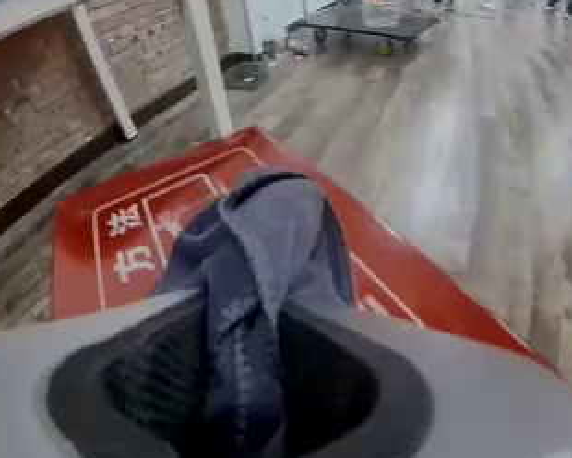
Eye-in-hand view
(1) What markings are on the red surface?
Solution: It has white lines and white Chinese characters on it.
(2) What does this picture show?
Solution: A gripper holds a piece of dark blue-grey fabric above a red surface, in a room with a wood-look floor and a brick-patterned wall.
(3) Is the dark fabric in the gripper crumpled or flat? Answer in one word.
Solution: Crumpled
(4) Order the spot at pixel <353, 41> and the cart near <364, 10> by distance to the camera: which is closest?
Solution: cart near <364, 10>
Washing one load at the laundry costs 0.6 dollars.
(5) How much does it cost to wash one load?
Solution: 0.6 dollars
